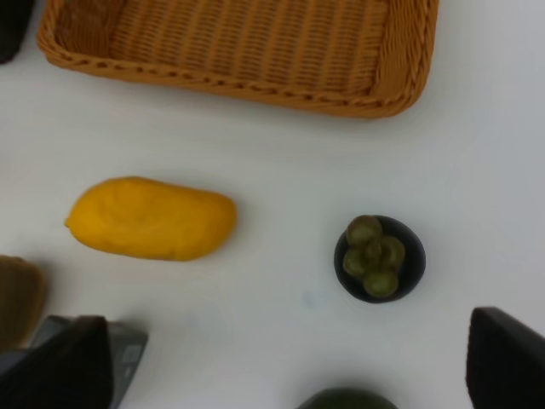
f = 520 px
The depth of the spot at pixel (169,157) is 17.5 inches.
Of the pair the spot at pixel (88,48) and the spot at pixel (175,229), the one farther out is the spot at pixel (88,48).
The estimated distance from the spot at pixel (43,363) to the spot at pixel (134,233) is 10.9 inches.
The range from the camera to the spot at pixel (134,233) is 14.8 inches.
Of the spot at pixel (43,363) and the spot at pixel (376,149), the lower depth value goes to the spot at pixel (43,363).
